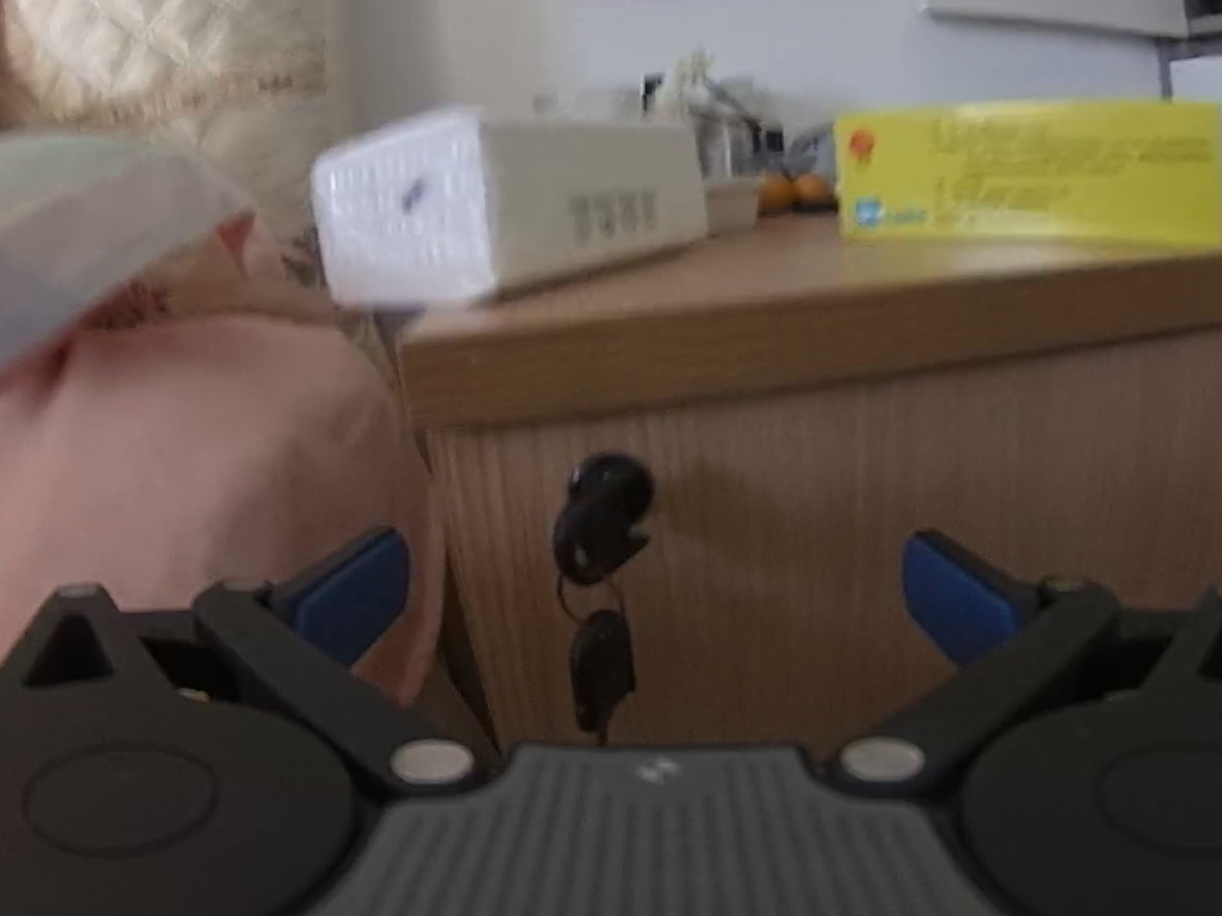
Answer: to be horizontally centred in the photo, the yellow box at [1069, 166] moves left.
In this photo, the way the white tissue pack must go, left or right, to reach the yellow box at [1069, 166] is right.
